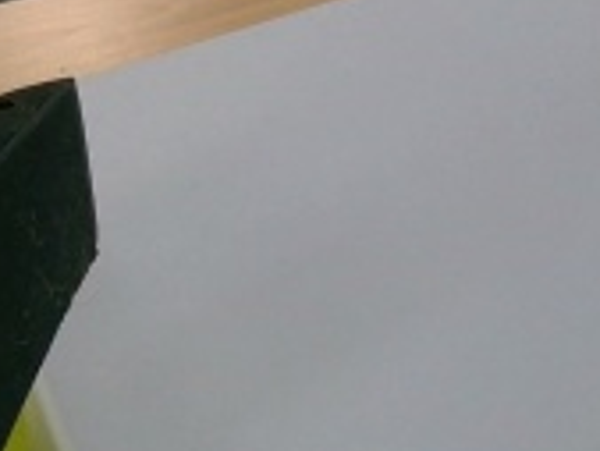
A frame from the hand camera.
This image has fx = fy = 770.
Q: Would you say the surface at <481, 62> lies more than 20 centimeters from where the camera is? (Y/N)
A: Y
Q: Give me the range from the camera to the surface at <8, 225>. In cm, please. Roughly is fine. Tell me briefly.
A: 8 centimeters.
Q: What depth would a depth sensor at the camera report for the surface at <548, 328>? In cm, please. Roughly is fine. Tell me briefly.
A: Depth: 30 centimeters.
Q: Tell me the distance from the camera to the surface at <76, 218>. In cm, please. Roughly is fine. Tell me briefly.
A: Roughly 10 centimeters from the viewpoint.
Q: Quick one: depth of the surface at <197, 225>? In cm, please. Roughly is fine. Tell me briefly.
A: 33 centimeters, roughly.
